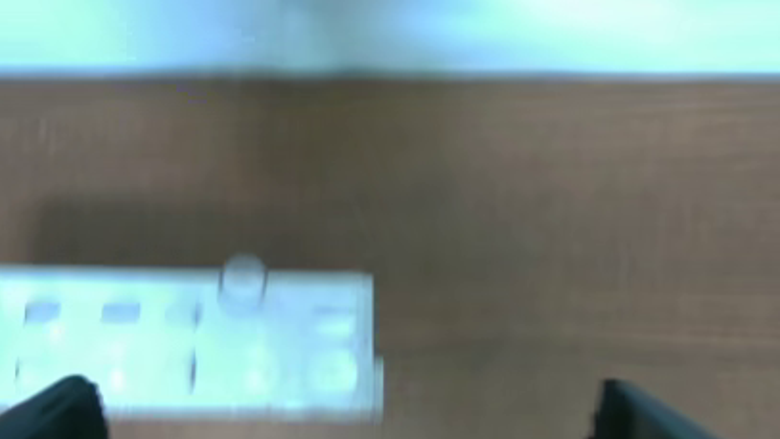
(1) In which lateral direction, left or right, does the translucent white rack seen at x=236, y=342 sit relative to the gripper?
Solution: Left.
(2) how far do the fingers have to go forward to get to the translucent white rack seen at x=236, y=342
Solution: Approximately 12.1 centimetres.
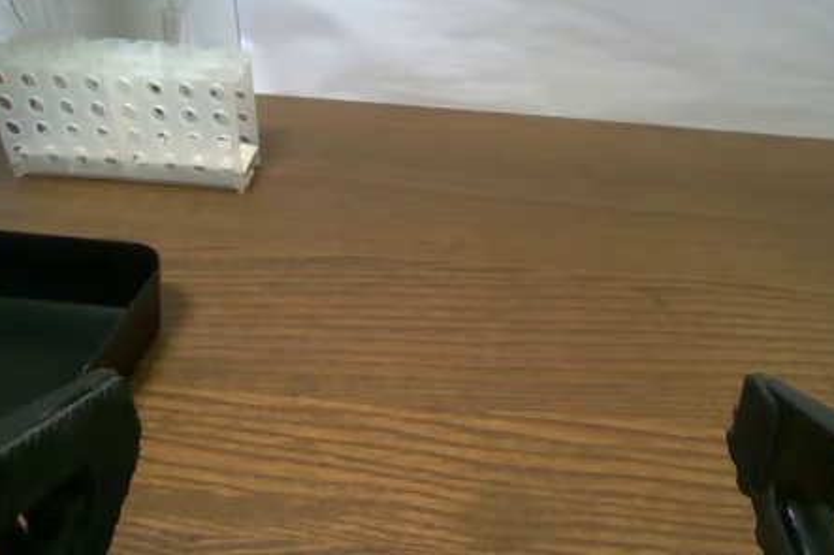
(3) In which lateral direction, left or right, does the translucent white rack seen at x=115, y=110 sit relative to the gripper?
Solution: Left.
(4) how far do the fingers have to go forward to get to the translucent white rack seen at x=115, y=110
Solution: Approximately 35.0 centimetres.
